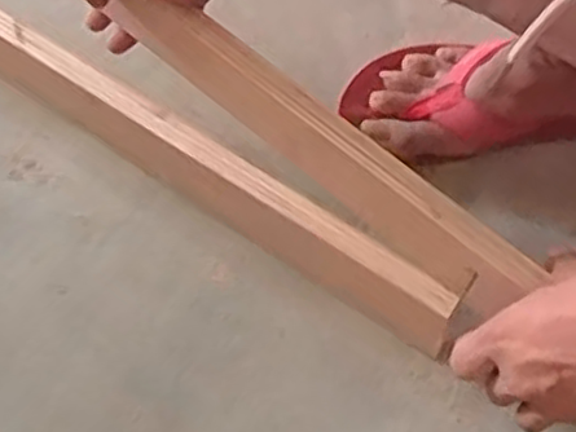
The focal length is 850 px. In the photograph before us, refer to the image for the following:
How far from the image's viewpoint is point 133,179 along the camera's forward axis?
663 millimetres

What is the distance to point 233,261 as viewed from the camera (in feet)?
2.073

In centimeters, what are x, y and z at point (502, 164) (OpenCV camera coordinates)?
(16.8, -4.0, 65.3)

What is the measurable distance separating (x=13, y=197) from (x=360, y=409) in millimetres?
307

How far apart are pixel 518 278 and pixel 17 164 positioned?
0.399m

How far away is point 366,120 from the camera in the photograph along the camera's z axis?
65.4 centimetres

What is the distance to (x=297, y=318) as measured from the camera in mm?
607

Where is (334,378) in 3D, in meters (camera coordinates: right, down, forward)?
(0.032, 0.109, 0.586)

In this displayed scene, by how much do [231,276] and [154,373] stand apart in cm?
8.6

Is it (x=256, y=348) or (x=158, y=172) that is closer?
(x=256, y=348)

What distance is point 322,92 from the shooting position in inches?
27.79

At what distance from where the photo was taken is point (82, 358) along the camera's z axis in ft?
1.987

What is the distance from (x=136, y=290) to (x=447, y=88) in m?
0.275

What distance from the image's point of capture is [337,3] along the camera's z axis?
743mm

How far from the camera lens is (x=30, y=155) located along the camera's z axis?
67.7 cm

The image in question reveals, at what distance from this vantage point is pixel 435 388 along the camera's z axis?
0.581 m

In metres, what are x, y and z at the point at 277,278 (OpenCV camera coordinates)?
(-0.007, 0.044, 0.624)

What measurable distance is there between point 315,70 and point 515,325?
344mm

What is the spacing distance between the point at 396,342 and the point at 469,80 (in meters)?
0.200
